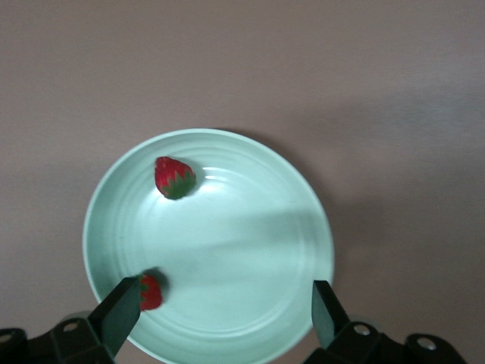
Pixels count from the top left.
Looking at this wrist camera image, in which direction, left or right, would the red strawberry at pixel (174, 176) have to be shifted to sit in line with the gripper? Right
If the mint-green plate at pixel (241, 248) marks the destination, how far should the red strawberry at pixel (174, 176) travel left/right, up/down and forward/back as the camera sees it? 0.049 m to the right, then 0.059 m down, then 0.029 m forward
